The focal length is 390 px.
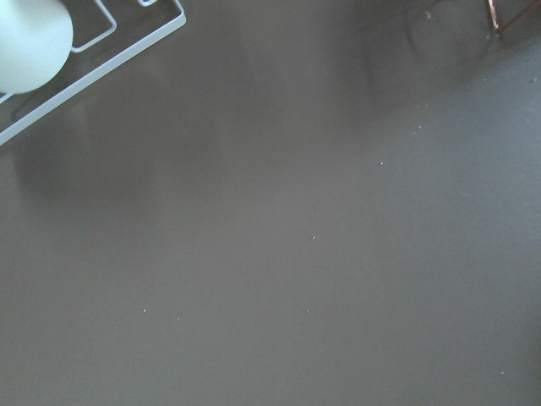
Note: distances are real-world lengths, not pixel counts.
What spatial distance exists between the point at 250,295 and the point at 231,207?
0.266 ft

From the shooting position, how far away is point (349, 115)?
1.194ft

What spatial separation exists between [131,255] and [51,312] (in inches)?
3.39

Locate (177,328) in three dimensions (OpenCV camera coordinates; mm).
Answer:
(-83, 110, 348)

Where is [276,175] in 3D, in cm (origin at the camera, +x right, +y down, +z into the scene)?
(0.6, -2.7, 35.9)

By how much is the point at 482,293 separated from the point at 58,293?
381 mm

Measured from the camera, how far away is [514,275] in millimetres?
360

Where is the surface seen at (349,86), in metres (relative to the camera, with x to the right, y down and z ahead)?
(0.074, -0.110, 0.365)

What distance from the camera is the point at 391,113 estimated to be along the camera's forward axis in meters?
0.365

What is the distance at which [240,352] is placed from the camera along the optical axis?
349mm

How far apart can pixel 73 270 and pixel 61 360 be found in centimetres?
8.0

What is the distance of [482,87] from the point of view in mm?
369

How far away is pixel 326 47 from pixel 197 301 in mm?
262

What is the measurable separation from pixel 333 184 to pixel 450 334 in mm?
172

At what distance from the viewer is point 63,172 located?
0.353 m

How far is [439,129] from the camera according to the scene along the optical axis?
36.6 centimetres

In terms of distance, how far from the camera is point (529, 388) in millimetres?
355

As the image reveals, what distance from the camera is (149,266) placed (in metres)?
0.351
